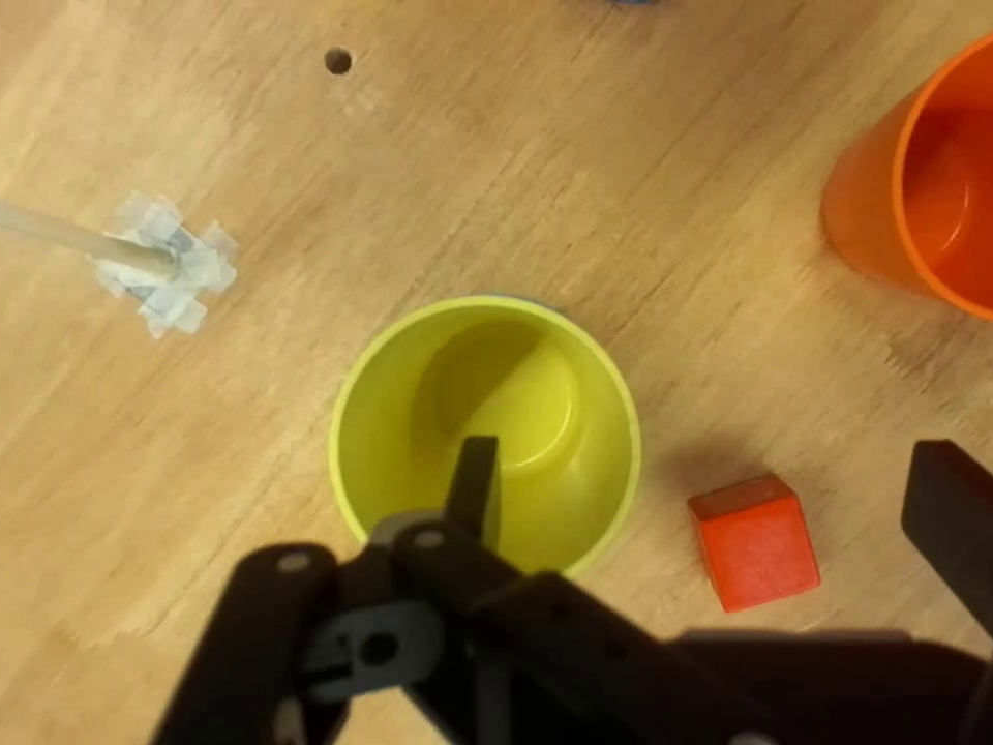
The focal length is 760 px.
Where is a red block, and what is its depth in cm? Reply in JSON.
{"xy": [758, 544], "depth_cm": 26.7}
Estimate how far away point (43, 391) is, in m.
0.291
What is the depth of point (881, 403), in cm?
29.4
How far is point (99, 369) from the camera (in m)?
0.290
